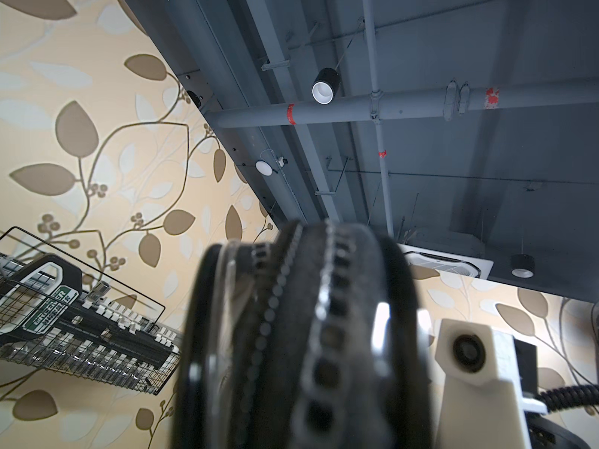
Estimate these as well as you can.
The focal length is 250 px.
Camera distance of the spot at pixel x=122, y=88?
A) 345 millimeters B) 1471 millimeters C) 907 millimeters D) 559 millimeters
D) 559 millimeters
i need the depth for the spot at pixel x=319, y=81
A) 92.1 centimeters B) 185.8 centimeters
B) 185.8 centimeters
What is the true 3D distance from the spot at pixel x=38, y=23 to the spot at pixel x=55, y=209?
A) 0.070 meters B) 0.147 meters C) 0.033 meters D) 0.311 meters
D) 0.311 meters
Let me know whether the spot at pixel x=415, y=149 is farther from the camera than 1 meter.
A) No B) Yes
B) Yes
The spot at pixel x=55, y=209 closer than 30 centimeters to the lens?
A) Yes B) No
B) No
